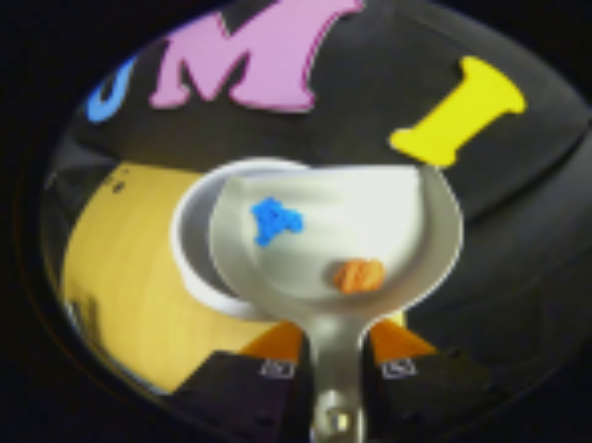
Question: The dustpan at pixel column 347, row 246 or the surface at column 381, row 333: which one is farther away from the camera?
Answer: The dustpan at pixel column 347, row 246.

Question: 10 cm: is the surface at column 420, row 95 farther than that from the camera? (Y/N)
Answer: Y.

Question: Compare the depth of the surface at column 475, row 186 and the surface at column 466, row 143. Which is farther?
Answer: The surface at column 475, row 186.

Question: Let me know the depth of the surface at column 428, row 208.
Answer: ~14.1 cm.

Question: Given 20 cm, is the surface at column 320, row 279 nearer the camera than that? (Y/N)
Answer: Y.

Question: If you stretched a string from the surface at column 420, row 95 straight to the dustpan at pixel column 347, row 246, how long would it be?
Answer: ~25.7 cm.

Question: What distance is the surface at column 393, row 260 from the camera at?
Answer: ~13.9 cm.

